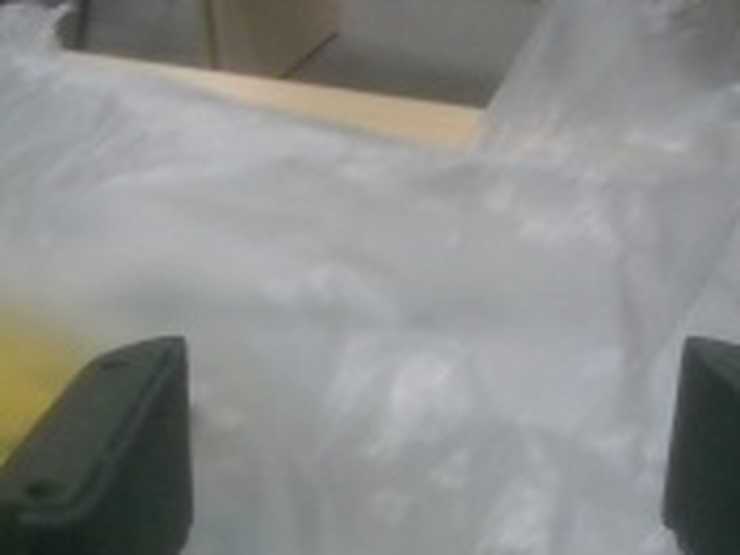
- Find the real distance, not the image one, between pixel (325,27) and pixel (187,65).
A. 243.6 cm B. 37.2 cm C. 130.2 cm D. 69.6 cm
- B
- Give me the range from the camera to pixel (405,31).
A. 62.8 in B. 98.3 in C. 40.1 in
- B
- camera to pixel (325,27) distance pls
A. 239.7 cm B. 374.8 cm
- A
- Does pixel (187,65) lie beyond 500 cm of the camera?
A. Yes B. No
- B
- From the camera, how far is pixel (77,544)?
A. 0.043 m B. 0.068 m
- B
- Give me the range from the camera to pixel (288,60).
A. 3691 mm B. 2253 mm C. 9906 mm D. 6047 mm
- B
